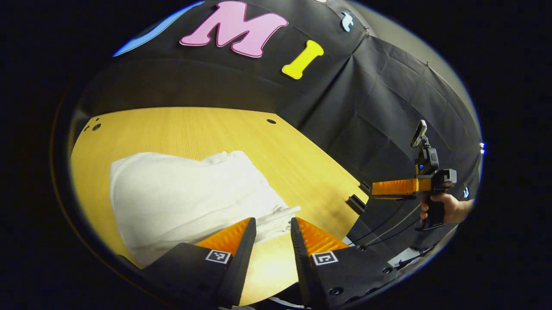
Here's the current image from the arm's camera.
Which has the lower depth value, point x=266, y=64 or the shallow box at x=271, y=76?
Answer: not visible
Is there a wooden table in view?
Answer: yes
